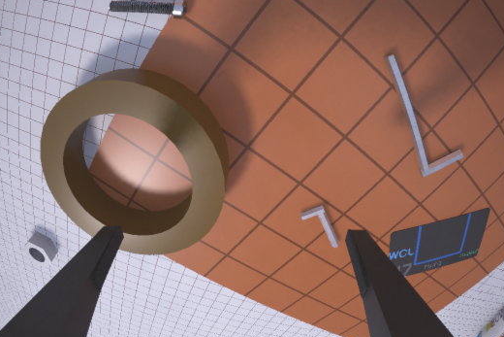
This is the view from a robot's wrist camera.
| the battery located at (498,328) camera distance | 24.7 cm |
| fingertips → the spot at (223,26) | 9.6 cm |
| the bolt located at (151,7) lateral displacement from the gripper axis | left by 3.8 cm |
